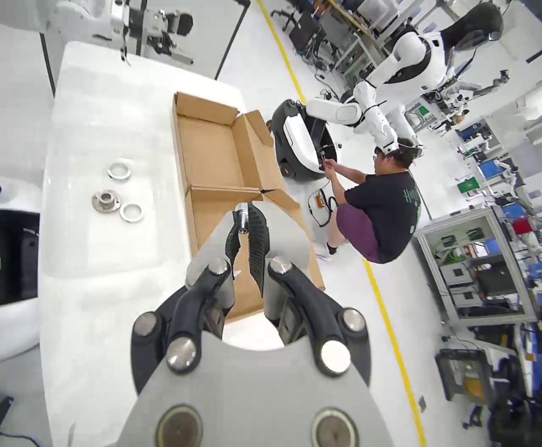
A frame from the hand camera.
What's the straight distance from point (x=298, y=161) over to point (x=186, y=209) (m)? 1.34 metres.
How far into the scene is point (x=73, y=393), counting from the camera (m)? 0.32 metres.
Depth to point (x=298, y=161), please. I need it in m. 1.69 metres.
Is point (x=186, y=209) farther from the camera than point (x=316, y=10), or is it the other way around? Point (x=316, y=10).
